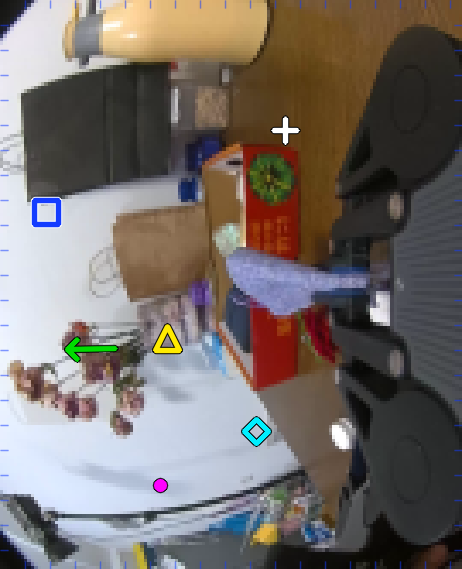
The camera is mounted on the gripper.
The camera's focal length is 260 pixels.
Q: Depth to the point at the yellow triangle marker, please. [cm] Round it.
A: Looks like 59 cm.
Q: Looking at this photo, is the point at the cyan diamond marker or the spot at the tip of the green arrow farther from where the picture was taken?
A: That's the point at the cyan diamond marker.
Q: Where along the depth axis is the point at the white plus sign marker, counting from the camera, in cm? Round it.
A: Approximately 30 cm.
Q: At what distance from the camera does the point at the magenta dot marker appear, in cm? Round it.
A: It's 105 cm away.
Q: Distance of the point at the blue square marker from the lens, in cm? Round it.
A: The point at the blue square marker sits about 47 cm away.
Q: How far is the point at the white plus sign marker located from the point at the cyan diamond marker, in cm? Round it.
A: 120 cm or so.
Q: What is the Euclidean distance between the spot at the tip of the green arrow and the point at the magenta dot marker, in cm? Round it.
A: Estimated: 113 cm.
